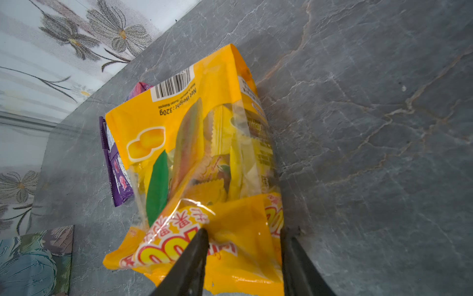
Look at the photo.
With only the camera's flash as light, would the yellow packet at (189,131) receive less flash light than the purple snack packet at (122,191)?
no
The purple snack packet at (122,191) should sit in the middle of the final image. Adding canvas is not allowed, only trimming: which side, right or left?
right
Would the yellow packet at (189,131) need a longer hook than the purple snack packet at (122,191) to pull it in to the camera?
no
Suppose a half-photo thumbnail must include the purple snack packet at (122,191). Which half, right or left, should it show?
left
